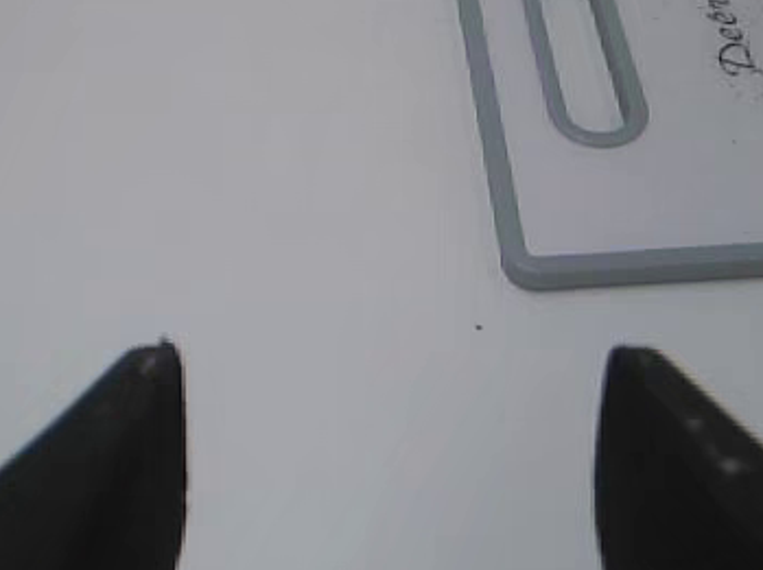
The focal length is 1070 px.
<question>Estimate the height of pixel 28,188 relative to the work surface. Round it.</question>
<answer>0 inches</answer>
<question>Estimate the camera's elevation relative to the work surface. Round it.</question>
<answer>13 inches</answer>
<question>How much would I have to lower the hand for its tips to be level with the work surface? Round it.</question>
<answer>9 inches</answer>
